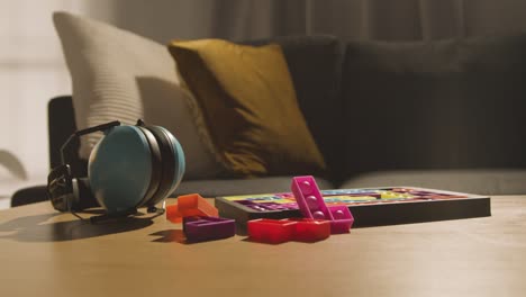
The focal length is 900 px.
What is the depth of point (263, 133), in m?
2.258
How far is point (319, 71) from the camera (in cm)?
255.3
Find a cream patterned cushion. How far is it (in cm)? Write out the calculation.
Location: (132, 87)
Endpoints: (53, 19), (219, 165)
Apparent span = sqrt((219 - 53)^2 + (165 - 19)^2) = 221 px
Real span ≈ 54.4 cm
Distance from the camera = focal length * real span / apparent span = 900 * 54.4 / 221 = 221.5 cm
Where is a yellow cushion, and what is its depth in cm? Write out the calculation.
Location: (248, 107)
Endpoints: (196, 41), (302, 173)
Apparent span = sqrt((302 - 196)^2 + (173 - 41)^2) = 169 px
Real span ≈ 43.3 cm
Distance from the camera = focal length * real span / apparent span = 900 * 43.3 / 169 = 230.6 cm
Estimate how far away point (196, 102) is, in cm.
227.3
